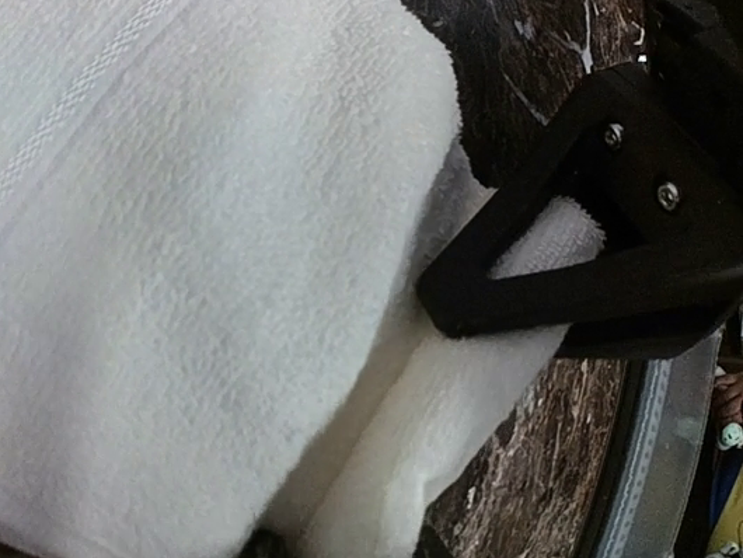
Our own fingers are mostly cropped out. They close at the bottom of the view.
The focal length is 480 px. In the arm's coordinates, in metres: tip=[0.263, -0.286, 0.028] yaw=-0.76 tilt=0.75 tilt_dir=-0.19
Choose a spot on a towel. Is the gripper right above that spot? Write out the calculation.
Towel: at (184, 180)
Going straight down, the gripper lands at: (344, 548)
Offset right in the picture ≈ -0.030 m
Offset up in the picture ≈ 0.072 m
Picture right, in the arm's axes = (cos(yaw), sin(yaw)) = (cos(-0.76), sin(-0.76)) = (0.725, -0.689)
Picture up, in the arm's axes = (-sin(yaw), cos(yaw)) = (0.689, 0.725)
Move = offset right × picture right + offset up × picture up = -0.030 × (0.725, -0.689) + 0.072 × (0.689, 0.725) = (0.028, 0.073) m
New position = tip + move = (0.263, -0.286) + (0.028, 0.073) = (0.291, -0.213) m
Length of the move = √(0.028² + 0.073²) = 0.078 m
Lined up (within 0.02 m)? 0.078 ≥ 0.02, so no
